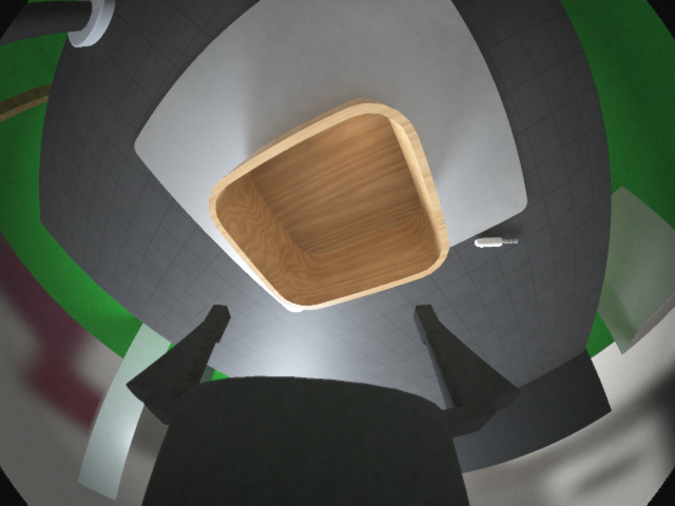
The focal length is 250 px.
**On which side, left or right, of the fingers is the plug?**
Right.

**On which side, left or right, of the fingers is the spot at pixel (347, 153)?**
Right.

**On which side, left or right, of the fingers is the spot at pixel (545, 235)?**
Right.

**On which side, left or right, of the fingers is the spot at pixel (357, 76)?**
Right.

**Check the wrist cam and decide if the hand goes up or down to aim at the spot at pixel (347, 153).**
Up.

